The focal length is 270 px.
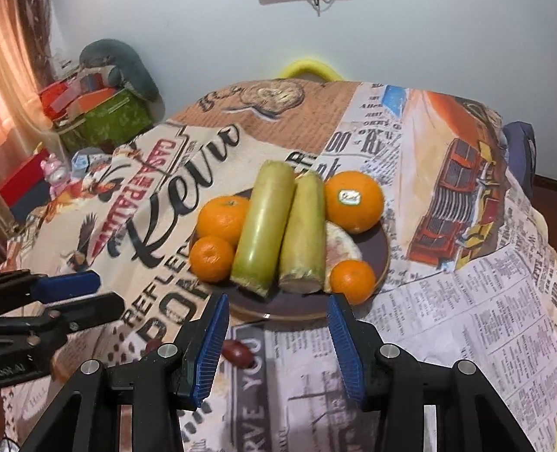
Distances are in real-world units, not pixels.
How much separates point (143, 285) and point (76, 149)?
4.957 feet

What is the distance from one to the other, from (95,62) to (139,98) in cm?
39.8

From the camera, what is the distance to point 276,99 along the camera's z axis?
495 millimetres

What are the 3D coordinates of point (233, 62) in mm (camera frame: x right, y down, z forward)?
(-223, -830, 1167)

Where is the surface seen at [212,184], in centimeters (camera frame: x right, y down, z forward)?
(-9.2, -5.9, 36.7)

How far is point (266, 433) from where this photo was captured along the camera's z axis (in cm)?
14.4

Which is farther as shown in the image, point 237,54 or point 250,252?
point 237,54

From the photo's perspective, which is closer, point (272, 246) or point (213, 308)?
point (213, 308)

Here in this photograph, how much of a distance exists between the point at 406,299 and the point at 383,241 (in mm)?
64

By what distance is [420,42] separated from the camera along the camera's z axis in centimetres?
85.4

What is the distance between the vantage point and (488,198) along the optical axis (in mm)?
272

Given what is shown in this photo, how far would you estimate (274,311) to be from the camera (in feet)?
0.629

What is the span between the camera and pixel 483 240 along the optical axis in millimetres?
233

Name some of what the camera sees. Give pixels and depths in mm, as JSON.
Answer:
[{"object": "tablecloth", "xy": [477, 324], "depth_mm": 173}, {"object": "dark round plate", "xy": [297, 310], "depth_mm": 193}]

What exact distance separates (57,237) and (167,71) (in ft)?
4.420

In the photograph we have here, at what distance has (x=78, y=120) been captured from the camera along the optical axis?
1059 millimetres

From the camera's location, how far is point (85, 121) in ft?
3.491

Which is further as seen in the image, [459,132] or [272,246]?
[459,132]
